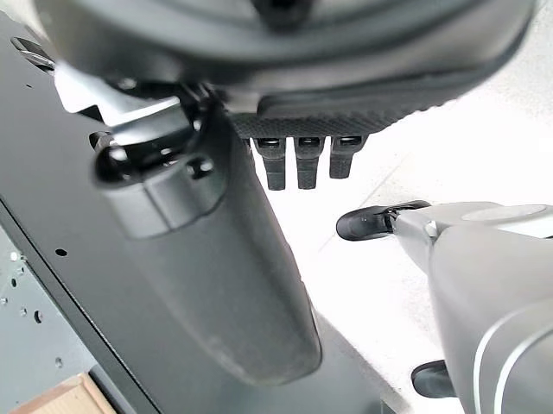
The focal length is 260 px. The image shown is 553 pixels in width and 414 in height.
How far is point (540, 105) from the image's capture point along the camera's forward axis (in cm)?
48.2

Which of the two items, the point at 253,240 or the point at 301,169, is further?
the point at 301,169

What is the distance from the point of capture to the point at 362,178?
56.8 centimetres

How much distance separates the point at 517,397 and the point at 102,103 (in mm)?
178

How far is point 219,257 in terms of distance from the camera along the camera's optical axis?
0.237 feet

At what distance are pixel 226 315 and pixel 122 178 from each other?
4.8 cm

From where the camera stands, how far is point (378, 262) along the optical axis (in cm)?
56.5

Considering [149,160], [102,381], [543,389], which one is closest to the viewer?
[149,160]

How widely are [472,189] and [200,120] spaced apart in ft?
1.977

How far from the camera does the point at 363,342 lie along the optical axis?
0.581 meters

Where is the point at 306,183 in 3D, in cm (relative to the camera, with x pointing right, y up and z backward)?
(2.3, 2.3, -19.7)

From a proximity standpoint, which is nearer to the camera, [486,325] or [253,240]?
[253,240]

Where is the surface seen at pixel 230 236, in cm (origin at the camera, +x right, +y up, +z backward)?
(-1.2, -0.6, -7.2)

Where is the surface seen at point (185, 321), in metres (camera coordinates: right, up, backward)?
(-0.027, -0.033, -0.079)

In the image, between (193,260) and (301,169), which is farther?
(301,169)

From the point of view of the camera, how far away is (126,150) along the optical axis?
6.2 centimetres

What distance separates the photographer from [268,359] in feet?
0.307

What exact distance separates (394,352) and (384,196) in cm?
33.6

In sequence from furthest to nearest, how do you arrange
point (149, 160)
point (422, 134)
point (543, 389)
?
point (422, 134) → point (543, 389) → point (149, 160)

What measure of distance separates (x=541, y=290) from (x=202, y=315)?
0.161 metres

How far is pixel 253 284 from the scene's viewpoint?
3.24 inches

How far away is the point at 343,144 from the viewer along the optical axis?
0.131 meters

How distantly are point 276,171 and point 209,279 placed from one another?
10.4 centimetres
